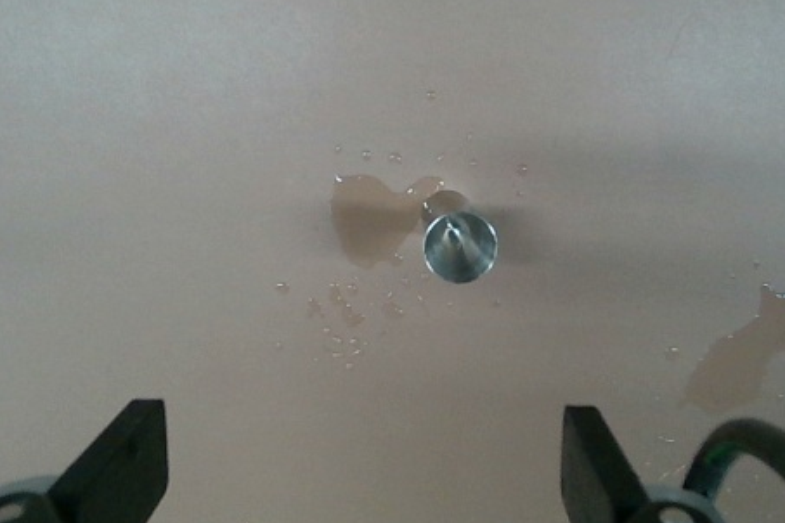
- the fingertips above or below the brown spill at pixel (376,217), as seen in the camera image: below
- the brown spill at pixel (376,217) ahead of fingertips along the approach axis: 38.4cm
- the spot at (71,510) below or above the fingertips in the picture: below
